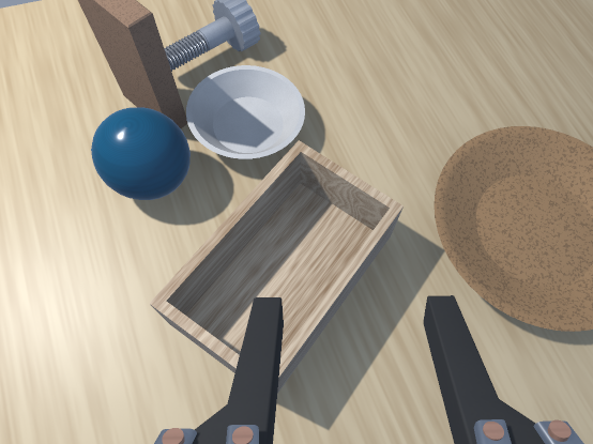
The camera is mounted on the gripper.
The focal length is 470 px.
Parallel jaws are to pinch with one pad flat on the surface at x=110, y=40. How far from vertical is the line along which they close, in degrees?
90
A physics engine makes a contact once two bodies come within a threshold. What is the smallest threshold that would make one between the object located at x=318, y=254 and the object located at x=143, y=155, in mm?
48
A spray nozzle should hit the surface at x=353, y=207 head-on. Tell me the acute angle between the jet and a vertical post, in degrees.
90
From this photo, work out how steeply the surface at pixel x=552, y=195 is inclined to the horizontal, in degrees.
0
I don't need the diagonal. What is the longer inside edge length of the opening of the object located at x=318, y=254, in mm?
117
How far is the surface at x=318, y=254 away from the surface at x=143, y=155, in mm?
118
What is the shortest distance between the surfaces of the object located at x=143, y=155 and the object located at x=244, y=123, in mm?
8
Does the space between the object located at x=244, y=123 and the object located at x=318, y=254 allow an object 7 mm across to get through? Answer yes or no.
yes
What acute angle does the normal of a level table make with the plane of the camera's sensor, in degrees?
63
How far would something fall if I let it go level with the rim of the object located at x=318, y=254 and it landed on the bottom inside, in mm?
37
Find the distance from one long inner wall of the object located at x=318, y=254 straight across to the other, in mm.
65
